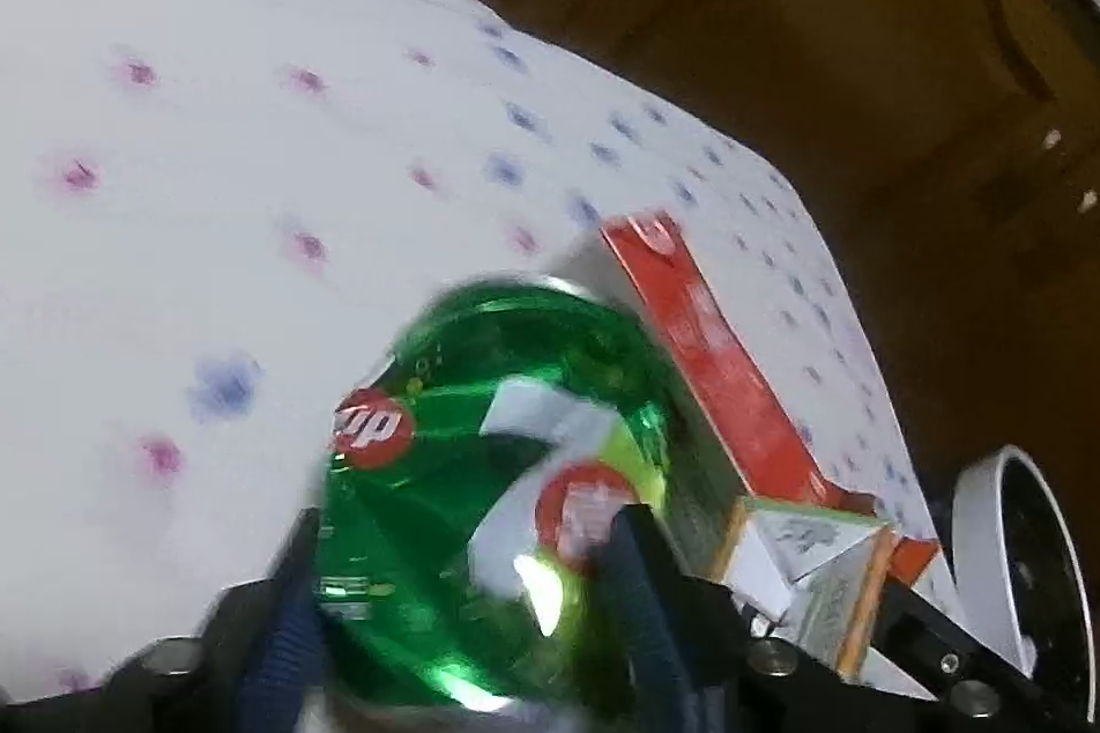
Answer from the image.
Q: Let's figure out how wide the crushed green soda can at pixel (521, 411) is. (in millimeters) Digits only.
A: 47
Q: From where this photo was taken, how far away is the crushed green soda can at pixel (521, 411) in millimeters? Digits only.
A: 121
